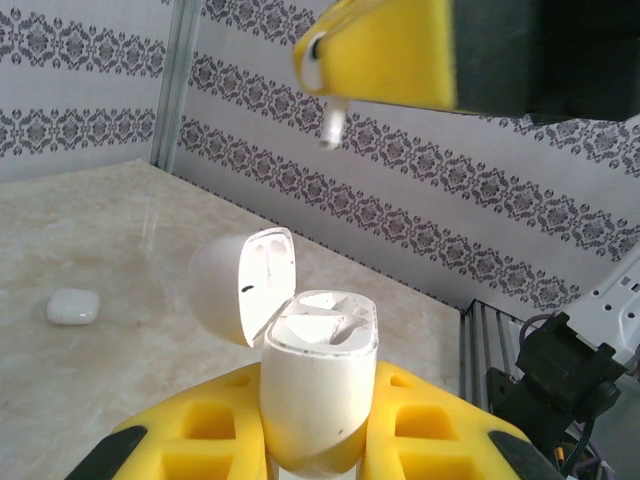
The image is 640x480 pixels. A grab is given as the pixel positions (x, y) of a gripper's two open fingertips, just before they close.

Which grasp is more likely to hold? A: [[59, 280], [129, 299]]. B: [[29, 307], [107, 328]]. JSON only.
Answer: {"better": "B", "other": "misses"}

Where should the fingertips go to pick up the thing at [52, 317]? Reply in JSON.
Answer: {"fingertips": [[35, 309], [109, 315]]}

